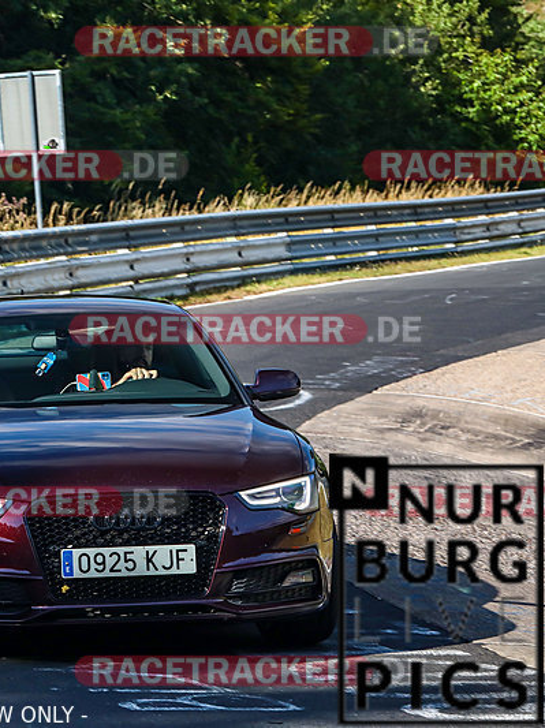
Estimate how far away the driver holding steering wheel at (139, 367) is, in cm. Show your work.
Edges: (116, 382), (158, 374)
True size ≈ 19.5 cm
Size in the image = √((158 − 116)² + (382 − 374)²) = 43 px
Focal length ≈ 3340 px
Depth = focal length × true size / size in the image = 3340 × 19.5 / 43 = 1514.7 cm
